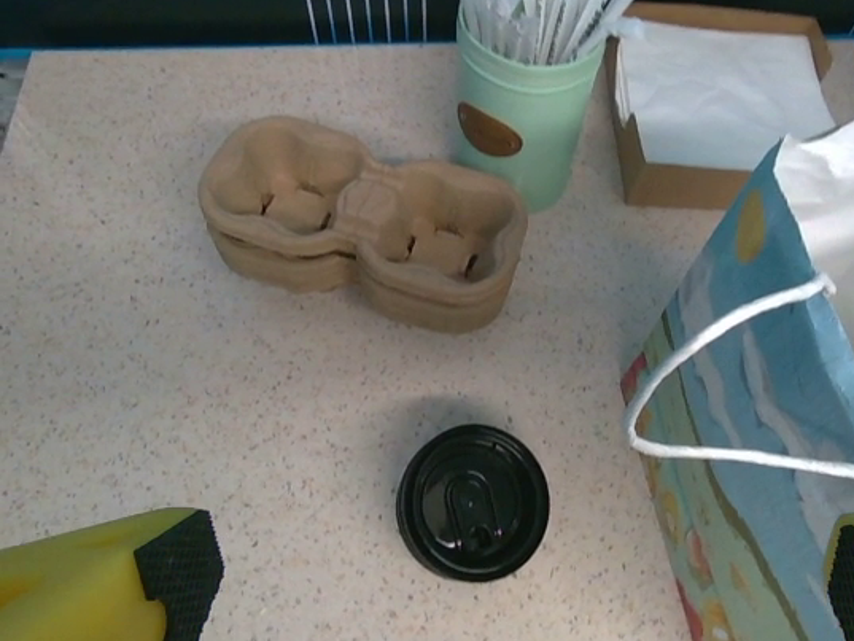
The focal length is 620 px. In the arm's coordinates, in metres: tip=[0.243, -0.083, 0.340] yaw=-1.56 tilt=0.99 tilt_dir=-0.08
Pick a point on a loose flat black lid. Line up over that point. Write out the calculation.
Loose flat black lid: at (473, 501)
Where the gripper would land: (448, 633)
Error right in the picture ≈ 0.010 m
Error up in the picture ≈ 0.071 m
Picture right, in the arm's axes = (cos(yaw), sin(yaw)) = (cos(-1.56), sin(-1.56)) = (0.011, -1.000)
Picture up, in the arm's axes = (-sin(yaw), cos(yaw)) = (1.000, 0.011)
Move = error right × picture right + error up × picture up = 0.010 × (0.011, -1.000) + 0.071 × (1.000, 0.011) = (0.071, -0.009) m
New position = tip + move = (0.243, -0.083) + (0.071, -0.009) = (0.314, -0.092) m
Length of the move = √(0.071² + (-0.009)²) = 0.072 m
Lined up before moving (within 0.02 m)? 0.072 ≥ 0.02, so no
